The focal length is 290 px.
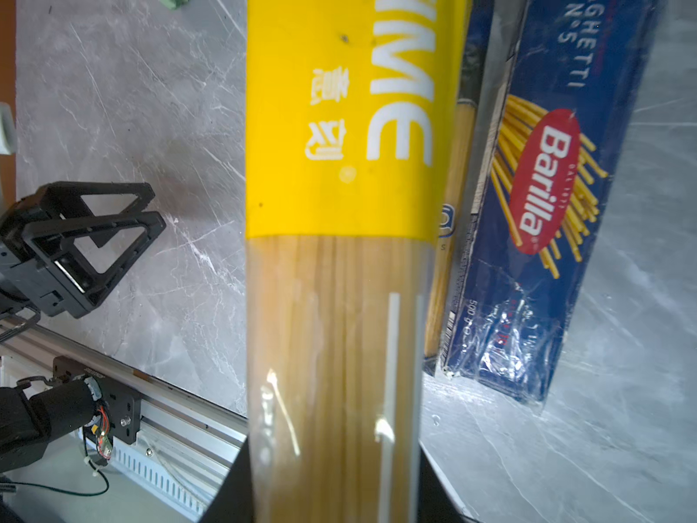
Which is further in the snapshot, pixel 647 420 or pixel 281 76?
pixel 647 420

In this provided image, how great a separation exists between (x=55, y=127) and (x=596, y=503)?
0.764 m

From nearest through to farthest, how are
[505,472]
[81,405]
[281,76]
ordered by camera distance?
[281,76] → [505,472] → [81,405]

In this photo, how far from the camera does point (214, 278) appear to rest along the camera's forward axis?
338 mm

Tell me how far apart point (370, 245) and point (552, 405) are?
24.5 centimetres

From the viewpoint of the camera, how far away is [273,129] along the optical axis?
69mm

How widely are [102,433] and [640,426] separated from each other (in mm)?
610

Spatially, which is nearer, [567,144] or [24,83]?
[567,144]

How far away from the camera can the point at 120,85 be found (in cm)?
37.6

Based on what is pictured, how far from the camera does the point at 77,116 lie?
41.3 cm

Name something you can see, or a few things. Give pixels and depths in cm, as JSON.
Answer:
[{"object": "Barilla pack", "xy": [554, 227], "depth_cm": 18.4}]

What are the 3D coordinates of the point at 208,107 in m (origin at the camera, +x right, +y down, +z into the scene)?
(-0.159, -0.164, 0.324)

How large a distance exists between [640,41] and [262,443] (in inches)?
10.47

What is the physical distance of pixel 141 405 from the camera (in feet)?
1.317

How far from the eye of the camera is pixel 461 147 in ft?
0.710

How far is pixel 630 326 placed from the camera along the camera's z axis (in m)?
0.208

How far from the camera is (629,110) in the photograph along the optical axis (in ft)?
0.583

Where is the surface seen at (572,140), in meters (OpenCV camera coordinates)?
(0.134, -0.068, 0.179)
